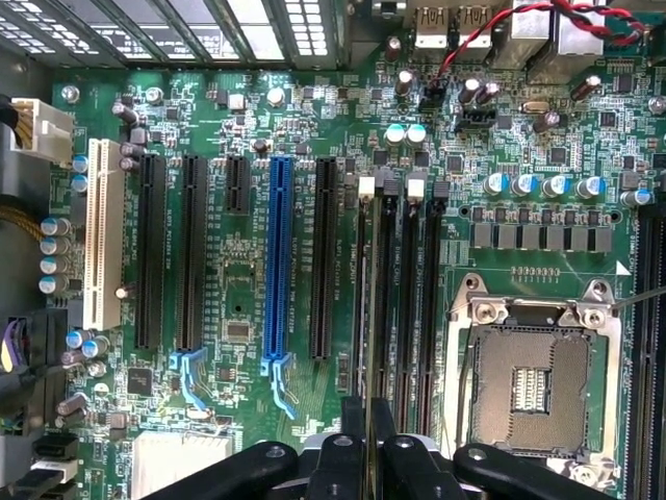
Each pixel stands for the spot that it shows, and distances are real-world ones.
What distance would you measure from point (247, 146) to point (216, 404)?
12.4 centimetres

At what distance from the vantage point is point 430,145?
0.19 metres

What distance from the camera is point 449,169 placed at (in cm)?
18.6

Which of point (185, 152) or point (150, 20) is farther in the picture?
point (185, 152)

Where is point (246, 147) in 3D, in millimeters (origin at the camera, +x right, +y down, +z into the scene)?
(-40, -51, 193)

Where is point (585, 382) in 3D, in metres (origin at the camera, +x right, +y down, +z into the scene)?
(0.114, 0.057, 0.182)

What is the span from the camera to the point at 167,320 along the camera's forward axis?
195mm

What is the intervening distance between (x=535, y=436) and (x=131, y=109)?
24.2cm

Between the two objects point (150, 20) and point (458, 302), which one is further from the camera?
point (458, 302)

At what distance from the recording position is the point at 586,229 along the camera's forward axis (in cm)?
17.8

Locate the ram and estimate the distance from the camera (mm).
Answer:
(363, 314), 188 mm

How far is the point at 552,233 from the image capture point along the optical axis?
17.8cm

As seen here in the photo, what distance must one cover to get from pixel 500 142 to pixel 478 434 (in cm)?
13.3

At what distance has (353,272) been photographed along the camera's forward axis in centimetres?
19.0

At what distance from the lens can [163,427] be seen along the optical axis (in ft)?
0.65

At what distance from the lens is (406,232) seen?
185 millimetres

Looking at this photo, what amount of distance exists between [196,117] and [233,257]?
6.9cm

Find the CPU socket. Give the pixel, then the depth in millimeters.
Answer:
(536, 386), 184 millimeters
